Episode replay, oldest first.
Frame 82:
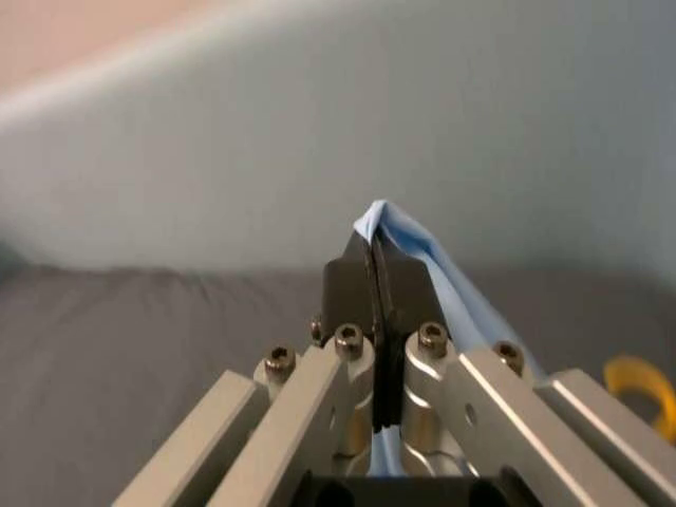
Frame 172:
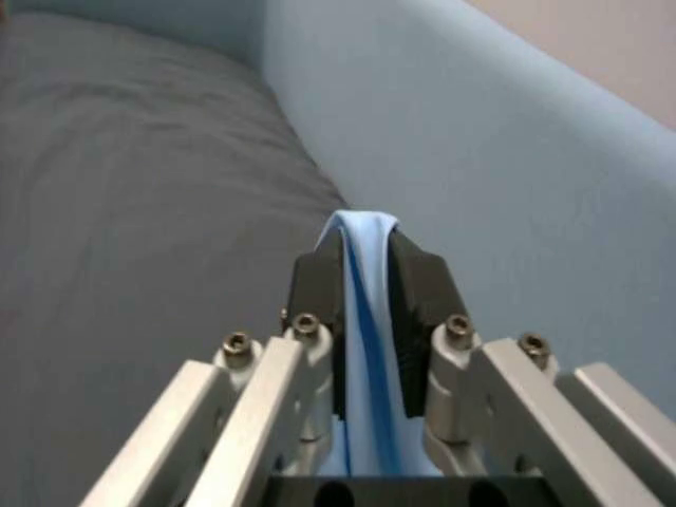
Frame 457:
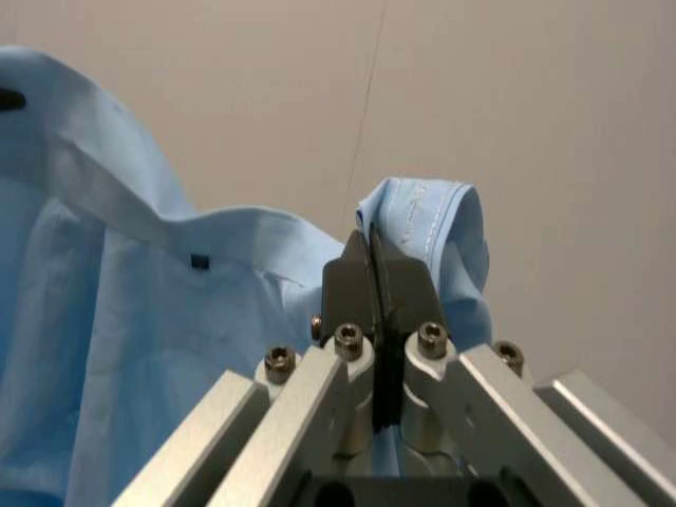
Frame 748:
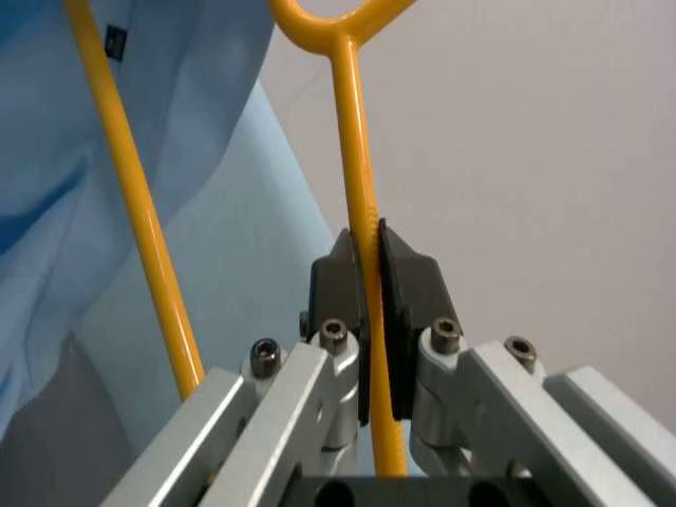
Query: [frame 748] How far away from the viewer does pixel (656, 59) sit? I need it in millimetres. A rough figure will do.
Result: 536
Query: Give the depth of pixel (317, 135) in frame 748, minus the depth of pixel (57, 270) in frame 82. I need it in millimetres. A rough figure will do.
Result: -387
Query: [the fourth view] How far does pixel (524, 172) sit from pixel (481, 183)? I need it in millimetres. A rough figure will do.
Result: 70
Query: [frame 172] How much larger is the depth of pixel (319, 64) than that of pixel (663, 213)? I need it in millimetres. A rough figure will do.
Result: 424
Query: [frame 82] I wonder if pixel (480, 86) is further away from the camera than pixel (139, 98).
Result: no
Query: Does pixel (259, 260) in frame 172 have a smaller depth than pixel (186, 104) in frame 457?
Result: yes
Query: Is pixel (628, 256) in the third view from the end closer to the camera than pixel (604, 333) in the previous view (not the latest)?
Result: yes
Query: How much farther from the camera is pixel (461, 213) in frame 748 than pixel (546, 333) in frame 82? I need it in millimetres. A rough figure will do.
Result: 128
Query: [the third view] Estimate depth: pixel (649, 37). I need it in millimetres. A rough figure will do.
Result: 461
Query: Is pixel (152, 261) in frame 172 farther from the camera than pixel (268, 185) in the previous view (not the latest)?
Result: no
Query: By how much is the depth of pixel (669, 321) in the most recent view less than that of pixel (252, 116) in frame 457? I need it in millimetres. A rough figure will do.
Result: 198
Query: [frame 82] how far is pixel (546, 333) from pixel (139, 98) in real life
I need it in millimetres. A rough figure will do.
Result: 743
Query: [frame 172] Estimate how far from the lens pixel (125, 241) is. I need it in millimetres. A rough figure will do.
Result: 413
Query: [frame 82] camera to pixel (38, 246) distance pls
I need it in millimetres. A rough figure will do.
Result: 1039
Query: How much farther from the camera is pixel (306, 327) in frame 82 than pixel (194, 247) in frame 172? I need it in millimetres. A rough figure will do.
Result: 131
